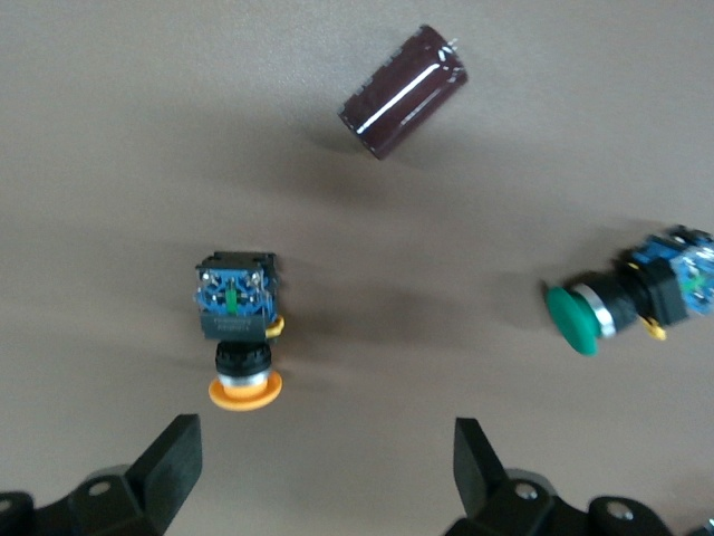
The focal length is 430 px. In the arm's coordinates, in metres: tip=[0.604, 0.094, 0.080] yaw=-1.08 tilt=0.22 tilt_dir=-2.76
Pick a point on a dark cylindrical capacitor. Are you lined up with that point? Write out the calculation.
Dark cylindrical capacitor: pixel (404, 93)
Going straight down, the gripper lands at: (342, 326)
Error right in the image ≈ 0.029 m
Error up in the image ≈ 0.120 m
Image right, in the arm's axes = (cos(yaw), sin(yaw)) = (cos(-1.08), sin(-1.08)) = (0.471, -0.882)
Image up, in the arm's axes = (-sin(yaw), cos(yaw)) = (0.882, 0.471)
Move = error right × image right + error up × image up = 0.029 × (0.471, -0.882) + 0.120 × (0.882, 0.471) = (0.119, 0.031) m
Target = tip + move = (0.604, 0.094) + (0.119, 0.031) = (0.723, 0.125) m
Length of the move = √(0.119² + 0.031²) = 0.123 m
Lined up (within 0.02 m)? 0.123 ≥ 0.02, so no
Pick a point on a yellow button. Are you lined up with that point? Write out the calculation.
Yellow button: pixel (238, 332)
Going straight down, the gripper lands at: (342, 326)
Error right in the image ≈ -0.051 m
Error up in the image ≈ 0.010 m
Image right, in the arm's axes = (cos(yaw), sin(yaw)) = (cos(-1.08), sin(-1.08)) = (0.471, -0.882)
Image up, in the arm's axes = (-sin(yaw), cos(yaw)) = (0.882, 0.471)
Move = error right × image right + error up × image up = -0.051 × (0.471, -0.882) + 0.010 × (0.882, 0.471) = (-0.015, 0.050) m
Target = tip + move = (0.604, 0.094) + (-0.015, 0.050) = (0.589, 0.144) m
Length of the move = √((-0.015)² + 0.050²) = 0.052 m
Lined up (within 0.02 m)? 0.052 ≥ 0.02, so no
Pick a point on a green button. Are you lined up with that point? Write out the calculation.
Green button: pixel (629, 304)
Going straight down, the gripper lands at: (342, 326)
Error right in the image ≈ 0.141 m
Error up in the image ≈ 0.024 m
Image right, in the arm's axes = (cos(yaw), sin(yaw)) = (cos(-1.08), sin(-1.08)) = (0.471, -0.882)
Image up, in the arm's axes = (-sin(yaw), cos(yaw)) = (0.882, 0.471)
Move = error right × image right + error up × image up = 0.141 × (0.471, -0.882) + 0.024 × (0.882, 0.471) = (0.088, -0.113) m
Target = tip + move = (0.604, 0.094) + (0.088, -0.113) = (0.692, -0.019) m
Length of the move = √(0.088² + (-0.113)²) = 0.143 m
Lined up (within 0.02 m)? 0.143 ≥ 0.02, so no
